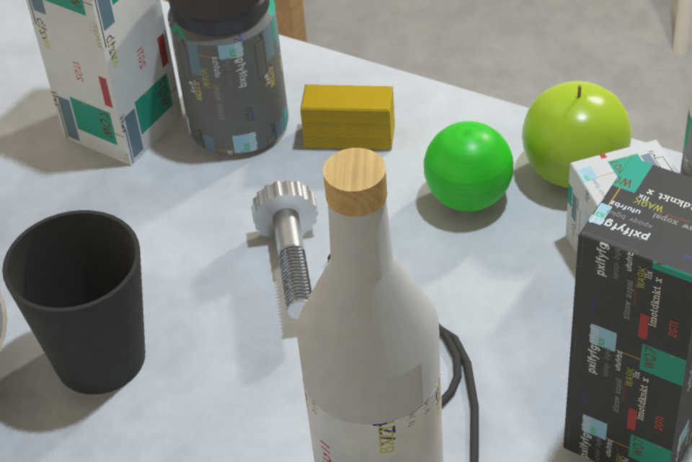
**From the camera's point of view, is the cup at (x=79, y=276) more than 60 centimetres away? True or false?**
True

**Estimate the camera's range to the bolt at (x=288, y=227). Reply in plain English.**
Looking through the camera, the bolt at (x=288, y=227) is about 104.2 centimetres away.

**For this image, determine the depth of the ball at (x=468, y=166). Reply in plain English.**
In camera coordinates, the ball at (x=468, y=166) has a depth of 104.0 centimetres.

**Is the distance from the camera to the point at (x=396, y=209) smaller than the distance from the camera to the bottle at (x=368, y=333)? True or false?**
False

